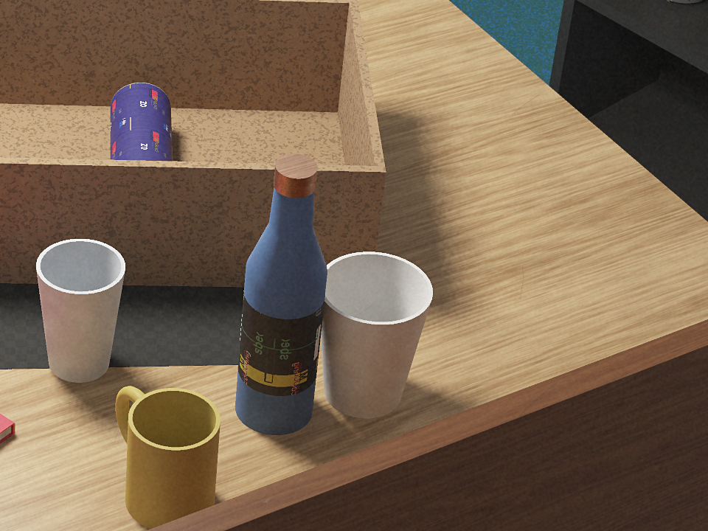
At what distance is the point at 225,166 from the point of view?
1.748 m

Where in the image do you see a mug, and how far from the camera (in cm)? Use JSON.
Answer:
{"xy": [165, 470], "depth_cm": 155.8}

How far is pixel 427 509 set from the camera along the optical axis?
1.333 metres

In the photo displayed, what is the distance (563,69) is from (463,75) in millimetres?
1002

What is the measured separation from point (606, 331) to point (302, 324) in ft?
1.035

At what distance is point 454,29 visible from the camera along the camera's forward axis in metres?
2.166

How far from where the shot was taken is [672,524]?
1.508 metres

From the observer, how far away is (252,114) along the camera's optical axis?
2.013 meters

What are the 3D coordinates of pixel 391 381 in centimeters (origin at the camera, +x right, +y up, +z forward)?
(2.8, -8.8, 168.8)

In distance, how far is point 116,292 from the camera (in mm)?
1668

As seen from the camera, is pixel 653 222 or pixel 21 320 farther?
pixel 653 222

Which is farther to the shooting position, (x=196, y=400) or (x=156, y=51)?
(x=156, y=51)

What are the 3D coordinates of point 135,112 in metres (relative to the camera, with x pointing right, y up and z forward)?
(-0.188, 0.132, 1.908)

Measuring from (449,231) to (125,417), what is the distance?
1.309 feet

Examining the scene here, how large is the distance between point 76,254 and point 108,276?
30 mm

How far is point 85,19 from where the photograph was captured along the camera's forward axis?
194.4 cm

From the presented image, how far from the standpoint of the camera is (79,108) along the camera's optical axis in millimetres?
1996

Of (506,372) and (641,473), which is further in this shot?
(506,372)
